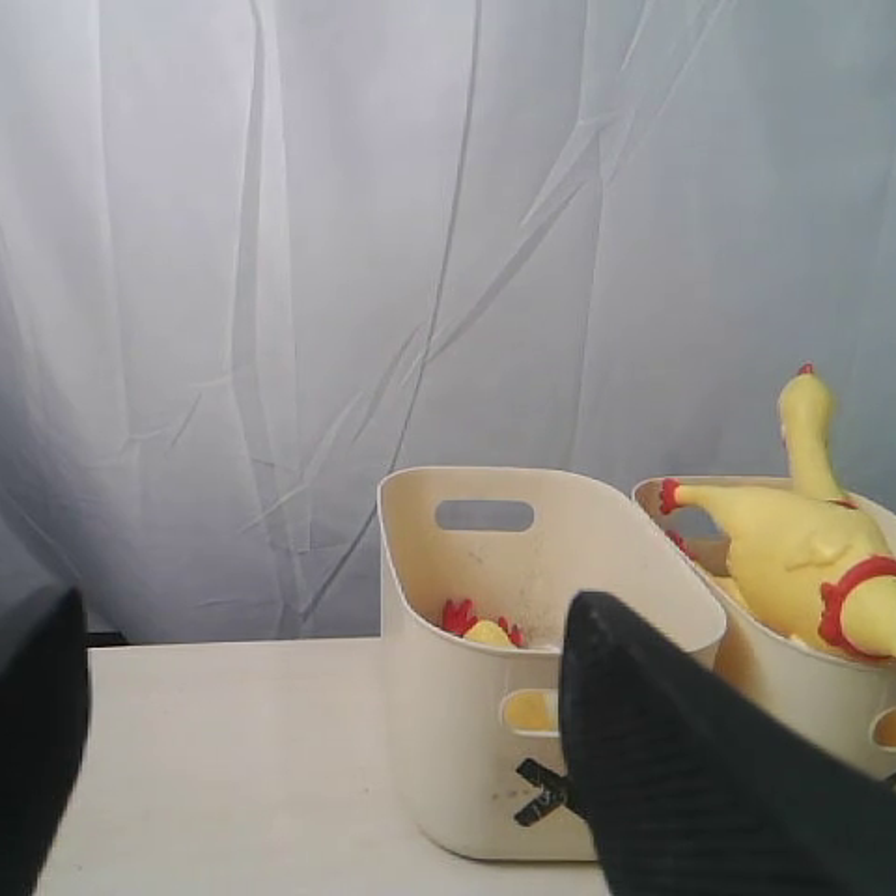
Q1. The long yellow rubber chicken at x=816, y=574 left of the gripper?
A1. no

Q2. After going 9 inches forward, am I still short of the long yellow rubber chicken at x=816, y=574?
A2. yes

